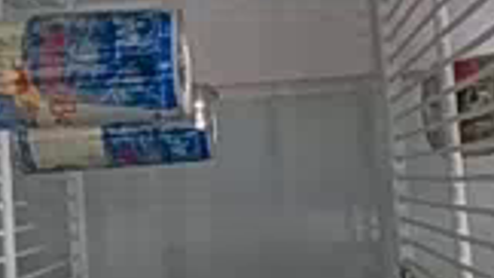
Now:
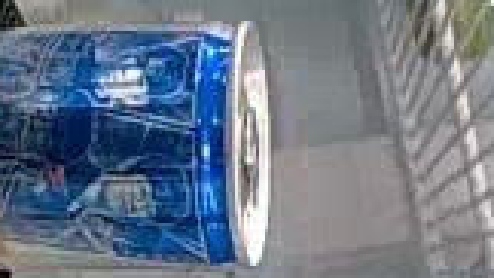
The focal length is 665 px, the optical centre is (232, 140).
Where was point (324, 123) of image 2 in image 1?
out of view
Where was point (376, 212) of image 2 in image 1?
[346, 46]
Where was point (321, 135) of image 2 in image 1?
out of view
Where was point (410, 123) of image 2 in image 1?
out of view
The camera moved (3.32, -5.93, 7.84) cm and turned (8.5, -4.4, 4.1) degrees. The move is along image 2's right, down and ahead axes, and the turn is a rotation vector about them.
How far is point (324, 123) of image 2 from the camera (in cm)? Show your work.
Same point in image 1: out of view, so can't triangulate
Depth ≈ 54.2 cm
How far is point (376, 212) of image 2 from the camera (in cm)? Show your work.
Same point in image 1: (346, 46)
Lens distortion: small
With the camera's turn undone = (346, 46) rotated by (-8.5, 4.4, -4.1) degrees = (394, 135)
Disparity in y = 135 - 212 = -77 px
Pixels from centre = 135 - 140 = -5 px
Depth = (focal length * move down - pixels from centre * move ahead) / disparity = (665 * (-5.93) - (-5) * 7.84) / (-77) = (-3943.45 - (-39.2)) / (-77) = -3904.25 / (-77) = 50.7 cm
